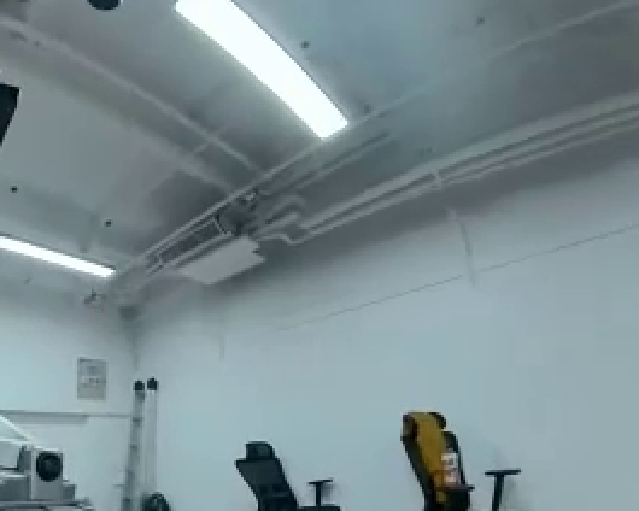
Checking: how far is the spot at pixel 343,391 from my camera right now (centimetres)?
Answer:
It's about 311.5 centimetres away.
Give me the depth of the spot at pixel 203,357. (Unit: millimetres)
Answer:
It's about 4092 millimetres away.
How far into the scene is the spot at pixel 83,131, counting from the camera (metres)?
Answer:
Estimated at 2.594 metres.
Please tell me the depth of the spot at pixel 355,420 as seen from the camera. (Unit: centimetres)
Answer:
Roughly 296.2 centimetres from the viewpoint.
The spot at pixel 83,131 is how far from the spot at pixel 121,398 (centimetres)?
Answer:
Looks like 366.6 centimetres.
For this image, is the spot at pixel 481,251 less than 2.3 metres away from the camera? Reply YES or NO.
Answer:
NO
